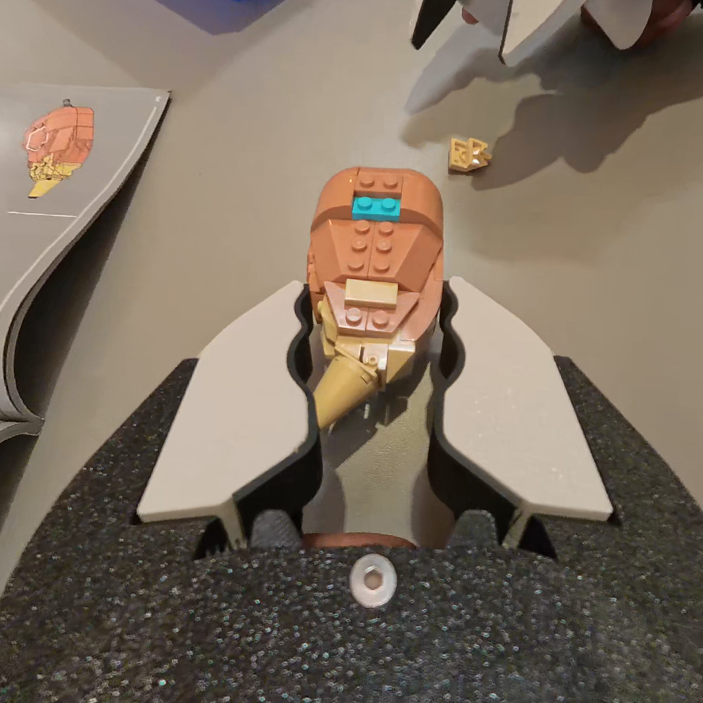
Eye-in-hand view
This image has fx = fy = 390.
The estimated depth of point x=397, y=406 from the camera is 15.5cm.
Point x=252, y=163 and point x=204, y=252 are 5.4cm apart.
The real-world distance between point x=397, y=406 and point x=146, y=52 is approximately 25.2cm.
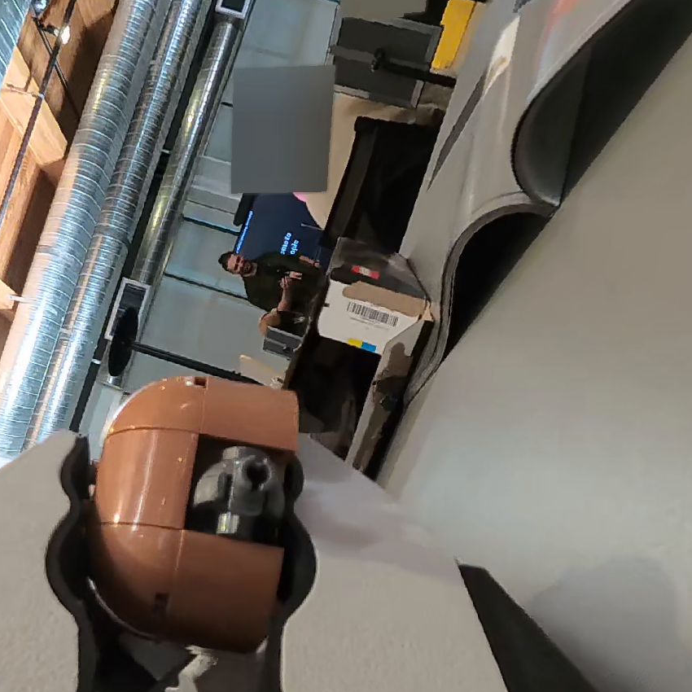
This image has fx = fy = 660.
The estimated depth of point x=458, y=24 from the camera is 330.5cm.
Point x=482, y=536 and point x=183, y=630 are 14.6cm apart.
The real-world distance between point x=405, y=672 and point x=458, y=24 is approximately 351.0cm.
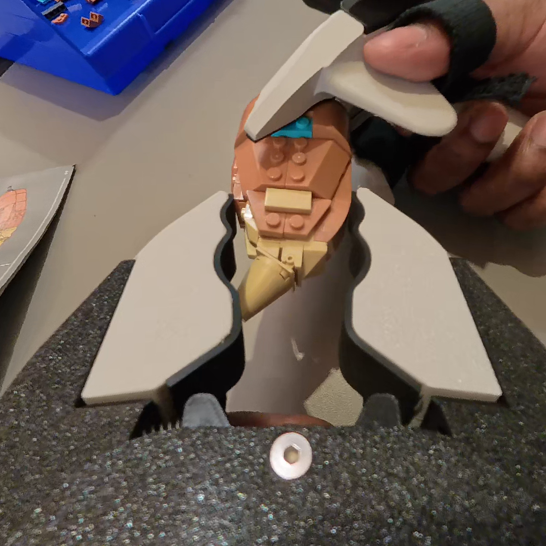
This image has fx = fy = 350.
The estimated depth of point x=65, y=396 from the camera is 6.8cm.
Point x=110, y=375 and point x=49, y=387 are 1.0cm apart.
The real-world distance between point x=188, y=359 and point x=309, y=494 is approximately 3.2cm.
